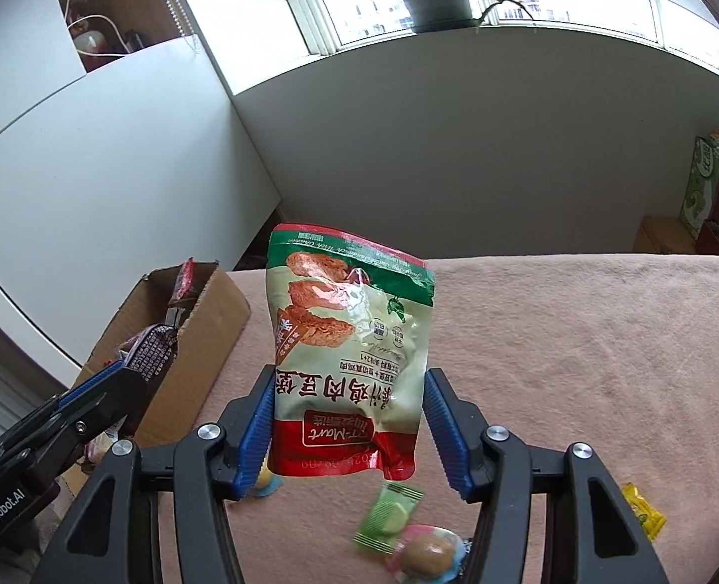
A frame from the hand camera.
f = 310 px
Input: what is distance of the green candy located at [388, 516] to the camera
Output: roughly 13.4 cm
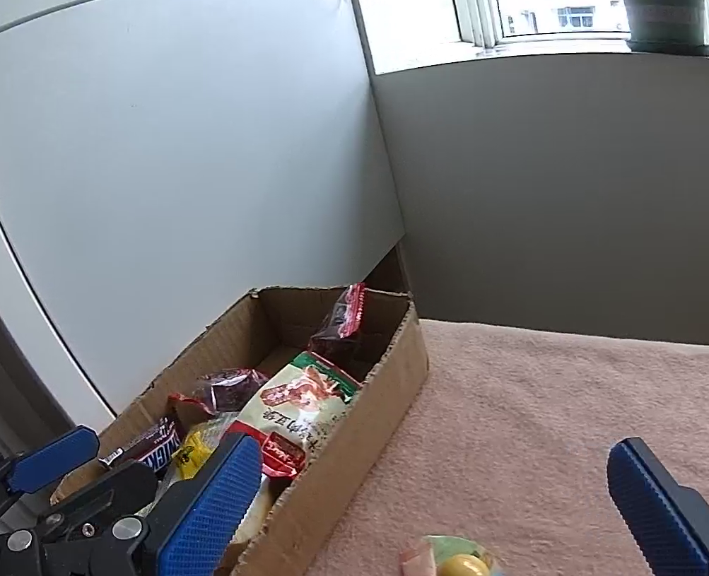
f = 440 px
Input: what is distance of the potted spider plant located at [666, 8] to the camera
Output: roughly 39.5 cm
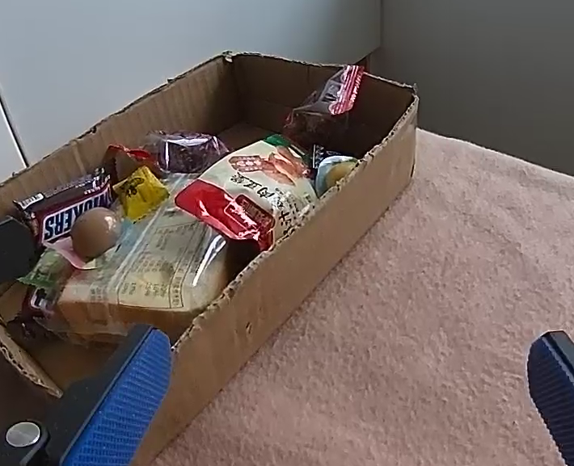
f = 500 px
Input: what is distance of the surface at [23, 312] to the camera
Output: roughly 23.1 cm
